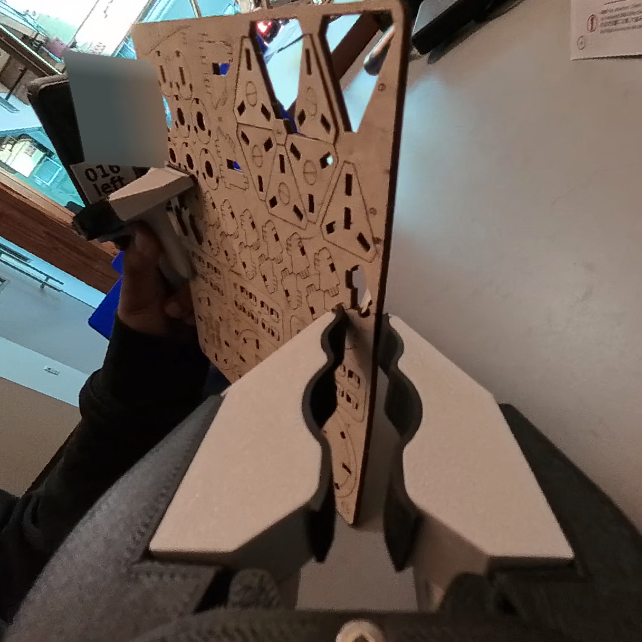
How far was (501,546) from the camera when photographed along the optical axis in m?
0.060

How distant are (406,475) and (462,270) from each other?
17.1 centimetres

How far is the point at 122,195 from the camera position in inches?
9.87

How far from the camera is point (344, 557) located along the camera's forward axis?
0.179 m

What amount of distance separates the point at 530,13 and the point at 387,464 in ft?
1.148

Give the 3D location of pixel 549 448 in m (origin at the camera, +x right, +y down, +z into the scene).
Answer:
(0.045, 0.025, 0.076)

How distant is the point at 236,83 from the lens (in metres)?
0.167

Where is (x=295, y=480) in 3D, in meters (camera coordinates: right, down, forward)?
(-0.004, 0.028, 0.074)

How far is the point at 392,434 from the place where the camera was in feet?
0.644

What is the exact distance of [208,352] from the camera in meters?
0.306

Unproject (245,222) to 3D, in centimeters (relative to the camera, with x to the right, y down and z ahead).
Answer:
(-3.1, -4.2, 19.5)

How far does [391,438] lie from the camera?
0.196 metres

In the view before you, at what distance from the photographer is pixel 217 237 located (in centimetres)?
23.1

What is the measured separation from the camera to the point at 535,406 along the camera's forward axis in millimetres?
150
